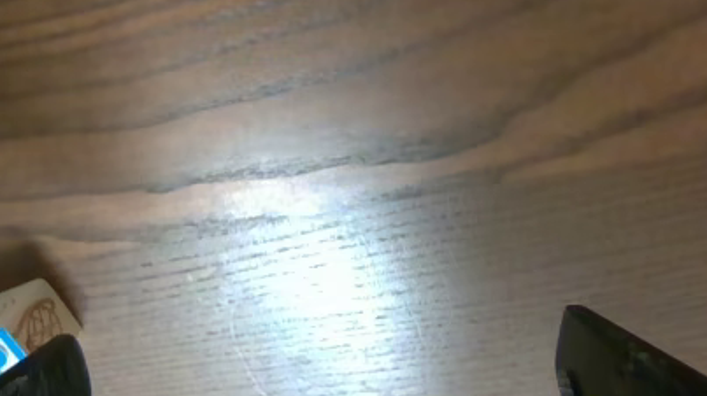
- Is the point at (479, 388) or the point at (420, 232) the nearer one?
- The point at (420, 232).
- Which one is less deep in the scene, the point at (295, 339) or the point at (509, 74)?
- The point at (509, 74).
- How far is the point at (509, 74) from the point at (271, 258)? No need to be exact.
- 11 cm.
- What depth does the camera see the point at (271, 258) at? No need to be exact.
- 22 cm.
